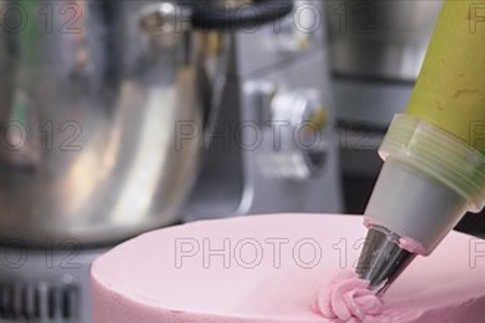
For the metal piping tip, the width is 0.9 in.
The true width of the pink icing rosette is 1.1 in.
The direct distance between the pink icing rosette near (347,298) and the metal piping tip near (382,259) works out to 0.9 in.
